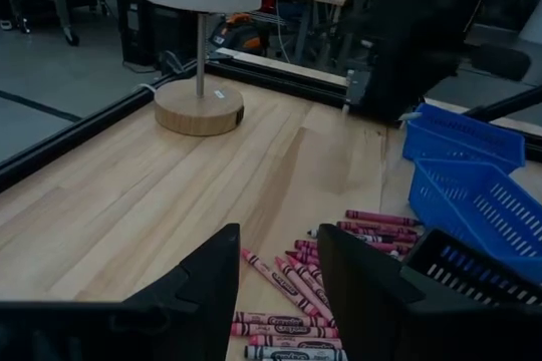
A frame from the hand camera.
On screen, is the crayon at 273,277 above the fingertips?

no

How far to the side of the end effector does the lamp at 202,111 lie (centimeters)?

left 8.5

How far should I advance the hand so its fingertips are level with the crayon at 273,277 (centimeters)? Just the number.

15.5

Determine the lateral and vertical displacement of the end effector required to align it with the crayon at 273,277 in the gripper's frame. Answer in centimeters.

right 0.9, down 12.8

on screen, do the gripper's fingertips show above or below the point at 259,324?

above

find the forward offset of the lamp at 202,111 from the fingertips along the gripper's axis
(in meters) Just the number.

0.388

